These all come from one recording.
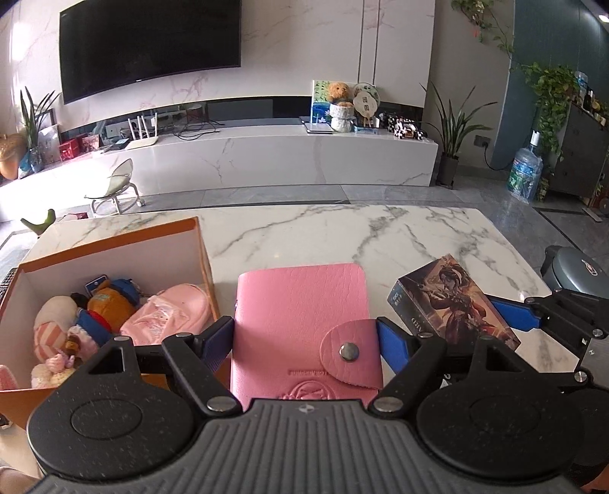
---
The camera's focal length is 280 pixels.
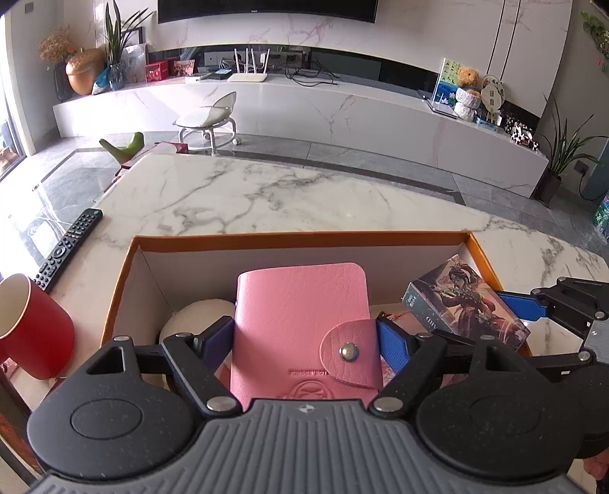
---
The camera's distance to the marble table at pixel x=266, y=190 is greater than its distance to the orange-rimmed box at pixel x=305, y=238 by twenty-two centimetres.
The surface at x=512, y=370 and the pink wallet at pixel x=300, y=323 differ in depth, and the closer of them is the surface at x=512, y=370.
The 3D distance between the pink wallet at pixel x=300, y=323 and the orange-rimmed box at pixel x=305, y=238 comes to nine centimetres.
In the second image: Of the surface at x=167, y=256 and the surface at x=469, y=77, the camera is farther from the surface at x=469, y=77.
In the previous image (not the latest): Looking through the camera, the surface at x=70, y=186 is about one hundred thirty-two centimetres away.
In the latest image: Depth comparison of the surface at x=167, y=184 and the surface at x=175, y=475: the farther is the surface at x=167, y=184.
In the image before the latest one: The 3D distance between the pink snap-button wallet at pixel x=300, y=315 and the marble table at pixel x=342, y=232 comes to forty-one centimetres.
